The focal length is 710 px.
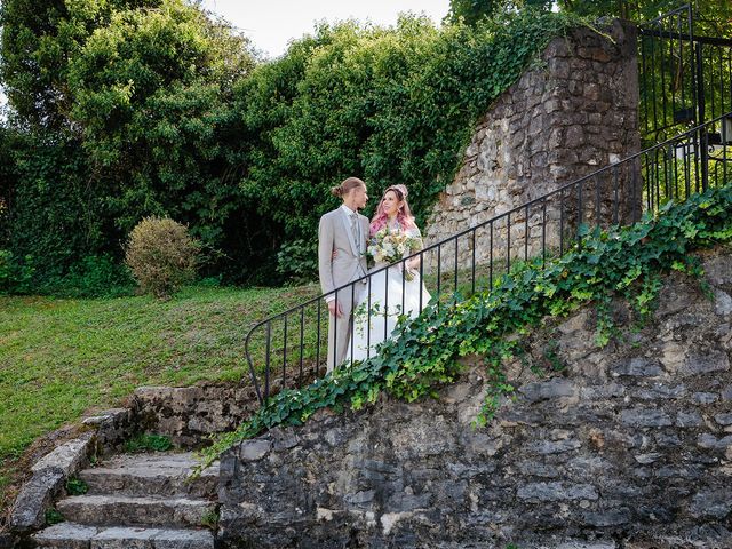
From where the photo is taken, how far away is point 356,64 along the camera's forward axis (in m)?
11.4

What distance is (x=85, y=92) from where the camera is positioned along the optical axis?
13.6 m

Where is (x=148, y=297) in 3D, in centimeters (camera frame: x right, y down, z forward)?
(-346, 37, 1134)

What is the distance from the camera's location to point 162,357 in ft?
26.2

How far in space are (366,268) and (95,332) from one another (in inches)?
192

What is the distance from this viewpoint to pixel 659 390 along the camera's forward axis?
4.79 metres

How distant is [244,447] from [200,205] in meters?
9.80

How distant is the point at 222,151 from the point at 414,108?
5394mm

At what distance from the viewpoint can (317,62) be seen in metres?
12.3

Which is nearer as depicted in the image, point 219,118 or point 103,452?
point 103,452

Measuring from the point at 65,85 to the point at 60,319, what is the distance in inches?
246

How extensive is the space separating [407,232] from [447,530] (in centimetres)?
250

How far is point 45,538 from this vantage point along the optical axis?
5152mm

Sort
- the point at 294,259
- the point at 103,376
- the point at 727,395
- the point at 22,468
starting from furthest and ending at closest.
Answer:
the point at 294,259
the point at 103,376
the point at 22,468
the point at 727,395

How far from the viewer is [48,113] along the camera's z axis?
15430 mm

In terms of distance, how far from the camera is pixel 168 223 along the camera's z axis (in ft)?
39.1

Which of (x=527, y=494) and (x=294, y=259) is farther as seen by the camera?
(x=294, y=259)

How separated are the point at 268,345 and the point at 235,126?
955 cm

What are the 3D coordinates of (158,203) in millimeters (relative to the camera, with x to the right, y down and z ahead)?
(-4040, -1391, 13906)

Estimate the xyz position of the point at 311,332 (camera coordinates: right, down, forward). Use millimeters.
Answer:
(-611, 650, 8039)

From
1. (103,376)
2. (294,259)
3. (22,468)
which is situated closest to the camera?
(22,468)

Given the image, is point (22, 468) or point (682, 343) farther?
point (22, 468)

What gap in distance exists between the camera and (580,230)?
5051 millimetres
